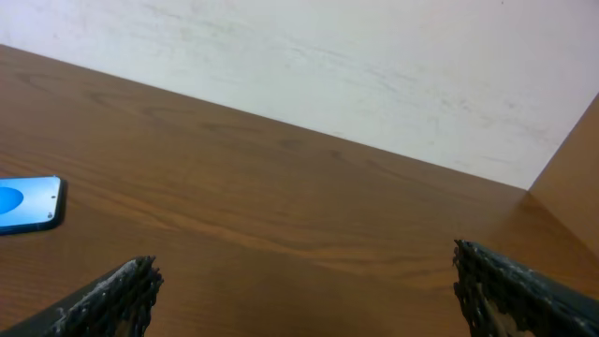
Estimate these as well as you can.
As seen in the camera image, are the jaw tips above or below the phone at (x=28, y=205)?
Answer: below
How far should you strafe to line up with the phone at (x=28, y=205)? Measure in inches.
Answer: 9.6 in left
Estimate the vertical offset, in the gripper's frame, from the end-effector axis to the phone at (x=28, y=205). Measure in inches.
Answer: 2.9 in down
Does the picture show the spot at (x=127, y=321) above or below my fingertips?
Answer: below
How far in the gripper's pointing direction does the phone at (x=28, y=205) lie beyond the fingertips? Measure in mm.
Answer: 160 mm
